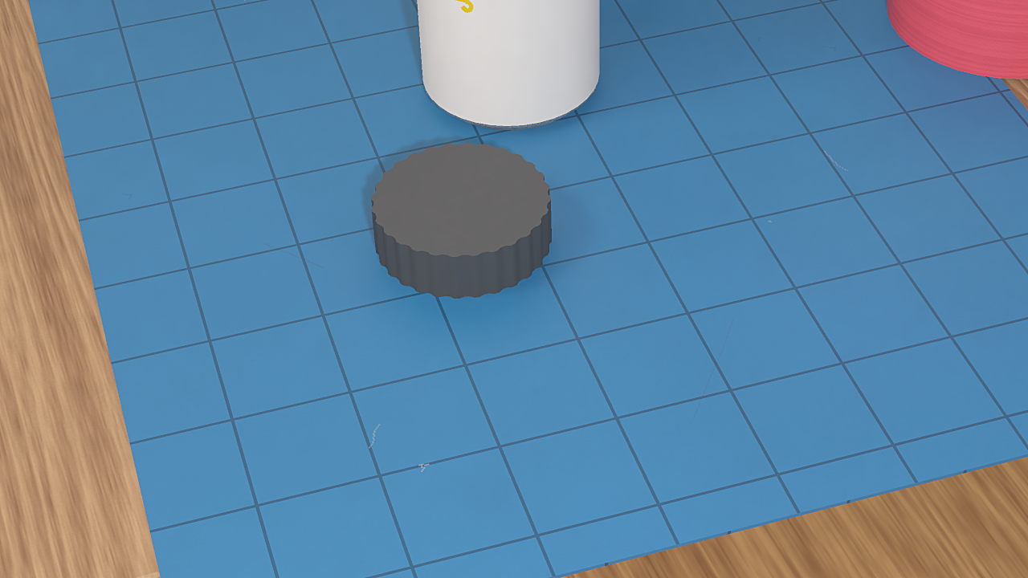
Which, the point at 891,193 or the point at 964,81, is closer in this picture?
the point at 891,193

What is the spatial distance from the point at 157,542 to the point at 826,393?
8.27 inches

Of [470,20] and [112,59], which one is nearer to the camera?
[470,20]

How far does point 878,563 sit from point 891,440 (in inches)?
36.91

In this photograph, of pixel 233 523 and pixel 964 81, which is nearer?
pixel 233 523

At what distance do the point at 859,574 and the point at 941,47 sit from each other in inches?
32.56

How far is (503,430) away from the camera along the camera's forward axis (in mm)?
624

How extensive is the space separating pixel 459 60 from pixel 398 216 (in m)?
0.074

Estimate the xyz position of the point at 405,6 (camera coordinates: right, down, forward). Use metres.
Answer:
(-0.043, -0.112, 0.799)

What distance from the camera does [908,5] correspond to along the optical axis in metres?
0.761

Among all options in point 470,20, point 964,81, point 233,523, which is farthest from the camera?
point 964,81

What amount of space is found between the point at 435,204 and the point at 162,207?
10.2cm

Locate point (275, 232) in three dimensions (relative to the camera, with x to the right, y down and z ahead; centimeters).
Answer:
(-8.3, -2.0, 69.8)

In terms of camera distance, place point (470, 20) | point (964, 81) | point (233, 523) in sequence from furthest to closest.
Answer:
1. point (964, 81)
2. point (470, 20)
3. point (233, 523)

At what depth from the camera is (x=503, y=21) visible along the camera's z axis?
27.57 inches

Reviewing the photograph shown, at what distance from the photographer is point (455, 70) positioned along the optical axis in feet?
2.368

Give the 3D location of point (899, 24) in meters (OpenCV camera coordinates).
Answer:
(0.147, -0.101, 0.771)

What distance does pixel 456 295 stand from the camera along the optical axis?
668mm

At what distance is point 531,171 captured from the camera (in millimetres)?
689

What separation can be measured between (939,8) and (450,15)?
0.184m

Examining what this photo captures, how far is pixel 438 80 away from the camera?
733 millimetres

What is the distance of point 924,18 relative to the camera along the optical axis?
29.71 inches

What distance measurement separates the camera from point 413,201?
679mm
